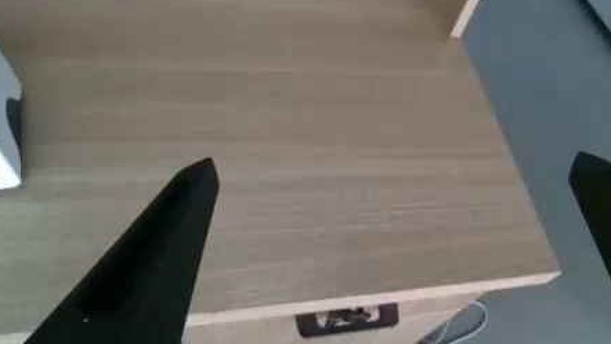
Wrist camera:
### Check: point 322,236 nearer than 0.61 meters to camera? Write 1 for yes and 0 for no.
1

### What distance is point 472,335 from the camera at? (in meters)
1.078 meters

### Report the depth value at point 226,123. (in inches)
17.9 inches

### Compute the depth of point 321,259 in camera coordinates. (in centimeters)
39.4 centimeters

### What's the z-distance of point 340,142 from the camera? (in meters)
0.468 meters

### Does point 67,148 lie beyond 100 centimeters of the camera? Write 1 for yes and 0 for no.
0

